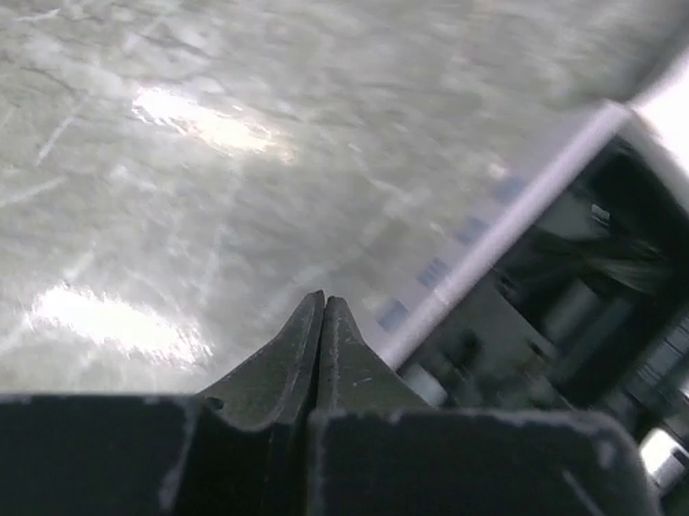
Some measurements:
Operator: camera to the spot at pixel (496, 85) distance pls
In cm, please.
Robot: Somewhere near 30.1cm.
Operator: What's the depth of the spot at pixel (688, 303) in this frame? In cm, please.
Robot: Looks like 28.8cm.
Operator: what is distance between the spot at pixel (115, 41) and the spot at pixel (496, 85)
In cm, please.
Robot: roughly 20.5cm
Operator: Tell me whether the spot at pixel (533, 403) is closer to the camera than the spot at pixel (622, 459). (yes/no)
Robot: No.
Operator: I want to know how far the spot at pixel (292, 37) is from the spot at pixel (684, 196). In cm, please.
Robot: The distance is about 22.8cm.
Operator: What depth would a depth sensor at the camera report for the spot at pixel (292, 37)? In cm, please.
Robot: Approximately 27.9cm.
